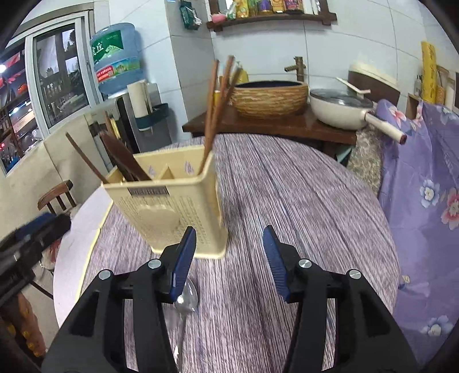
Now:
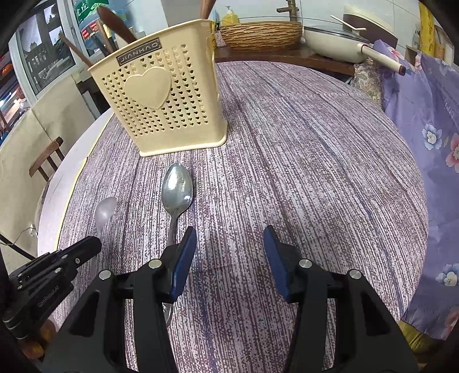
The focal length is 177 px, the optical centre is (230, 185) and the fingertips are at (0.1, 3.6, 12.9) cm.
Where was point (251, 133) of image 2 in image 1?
[247, 247]
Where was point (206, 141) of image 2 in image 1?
[208, 253]
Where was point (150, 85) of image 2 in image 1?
[160, 217]
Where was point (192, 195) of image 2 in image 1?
[197, 303]
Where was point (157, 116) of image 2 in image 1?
[167, 234]
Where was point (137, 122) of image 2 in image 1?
[150, 233]
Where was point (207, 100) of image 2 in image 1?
[209, 230]
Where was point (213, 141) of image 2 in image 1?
[214, 253]
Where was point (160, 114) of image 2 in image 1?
[170, 234]
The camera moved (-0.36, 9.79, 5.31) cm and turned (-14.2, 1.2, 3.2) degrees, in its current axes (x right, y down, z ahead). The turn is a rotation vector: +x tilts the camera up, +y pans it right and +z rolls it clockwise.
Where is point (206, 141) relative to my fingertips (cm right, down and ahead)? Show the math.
In image 1: (208, 253)
Lens distortion: too large to triangulate
Estimated depth ≈ 22.0 cm
Right of the camera ≈ -3.1 cm
Down from the camera ≈ -5.6 cm
Offset = (right, down, depth) − fingertips = (-3.1, -5.6, 22.0) − (0.1, 3.6, 12.9) = (-3.2, -9.2, 9.1) cm
Between the fingers? no
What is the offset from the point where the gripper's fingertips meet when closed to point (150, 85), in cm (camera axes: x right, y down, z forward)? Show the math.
In image 1: (160, 217)
Lens distortion: too large to triangulate
Estimated depth ≈ 15.1 cm
Right of the camera ≈ -8.4 cm
Down from the camera ≈ -10.5 cm
Offset = (right, down, depth) − fingertips = (-8.4, -10.5, 15.1) − (0.1, 3.6, 12.9) = (-8.5, -14.1, 2.2) cm
Between the fingers? no
